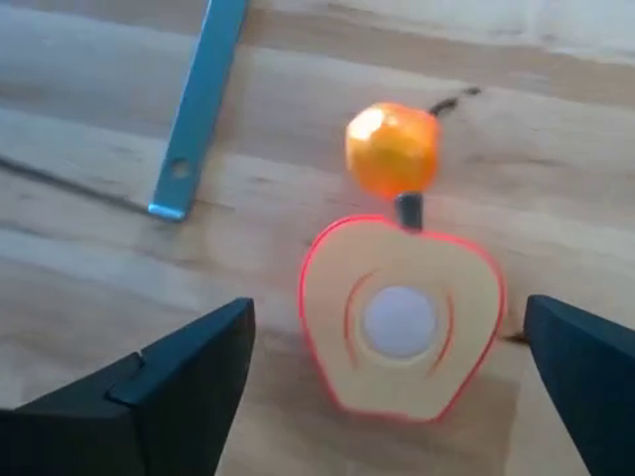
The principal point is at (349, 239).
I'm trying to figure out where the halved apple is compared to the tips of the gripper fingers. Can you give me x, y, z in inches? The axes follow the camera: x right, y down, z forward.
(0.1, 0.2, 0.3)
